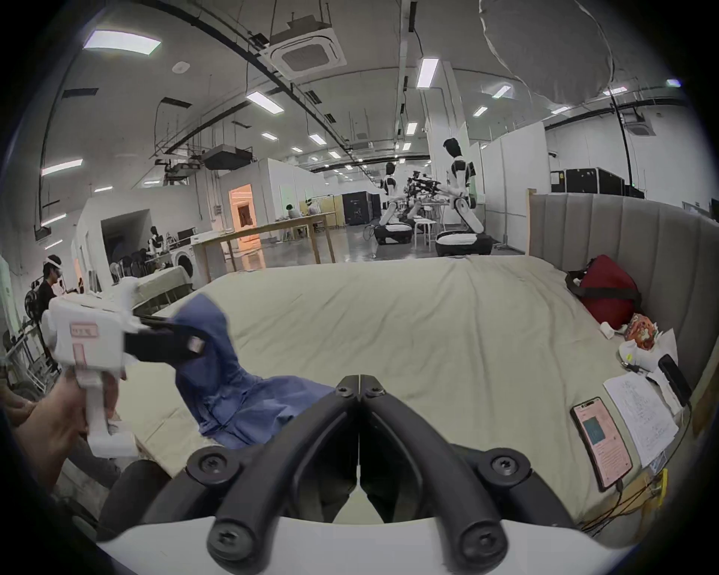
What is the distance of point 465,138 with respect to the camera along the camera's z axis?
2.685 metres

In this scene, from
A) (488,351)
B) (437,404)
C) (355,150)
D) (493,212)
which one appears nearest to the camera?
(437,404)

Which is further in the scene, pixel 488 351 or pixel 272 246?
pixel 272 246

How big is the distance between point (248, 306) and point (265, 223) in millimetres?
7069

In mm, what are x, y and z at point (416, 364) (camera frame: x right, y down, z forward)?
(108, 144, 374)

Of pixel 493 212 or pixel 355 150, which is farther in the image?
pixel 355 150

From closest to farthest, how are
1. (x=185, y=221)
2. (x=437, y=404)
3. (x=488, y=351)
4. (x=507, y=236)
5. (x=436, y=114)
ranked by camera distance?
(x=437, y=404) → (x=488, y=351) → (x=507, y=236) → (x=436, y=114) → (x=185, y=221)

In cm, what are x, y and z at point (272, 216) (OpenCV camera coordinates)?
(-298.0, -243.1, 663.2)

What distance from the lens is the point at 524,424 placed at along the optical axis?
0.664 ft

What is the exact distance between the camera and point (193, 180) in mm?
5638

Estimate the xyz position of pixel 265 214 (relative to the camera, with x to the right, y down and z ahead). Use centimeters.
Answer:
(-327.0, -255.7, 664.2)

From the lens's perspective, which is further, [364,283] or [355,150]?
[355,150]

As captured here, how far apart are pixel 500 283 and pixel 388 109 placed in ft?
29.205

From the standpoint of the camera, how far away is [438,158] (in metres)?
4.765

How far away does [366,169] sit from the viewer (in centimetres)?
757.3

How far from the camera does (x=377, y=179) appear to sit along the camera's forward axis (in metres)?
7.589

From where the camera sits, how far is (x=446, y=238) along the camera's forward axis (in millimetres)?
2351

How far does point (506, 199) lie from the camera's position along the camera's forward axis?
254.2cm

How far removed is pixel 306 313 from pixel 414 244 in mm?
3373

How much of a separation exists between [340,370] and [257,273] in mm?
1083

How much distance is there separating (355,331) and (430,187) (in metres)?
2.157

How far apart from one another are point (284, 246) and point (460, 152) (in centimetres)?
528.3

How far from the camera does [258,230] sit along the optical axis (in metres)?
1.969
